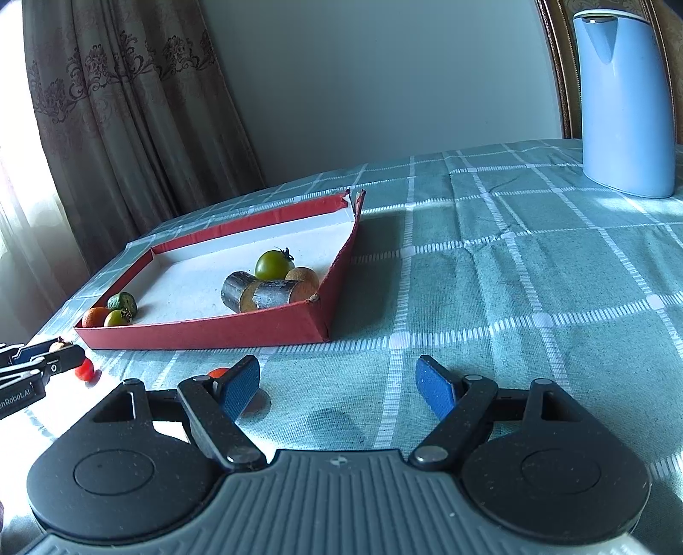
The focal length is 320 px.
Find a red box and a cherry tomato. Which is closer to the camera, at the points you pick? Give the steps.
Red box: pixel (307, 320), depth ~ 19.9 cm
Cherry tomato: pixel (273, 264), depth ~ 26.5 cm
Depths: 19.9 < 26.5
Closer: red box
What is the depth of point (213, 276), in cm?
34.6
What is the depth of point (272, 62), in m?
1.040
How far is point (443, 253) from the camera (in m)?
0.256
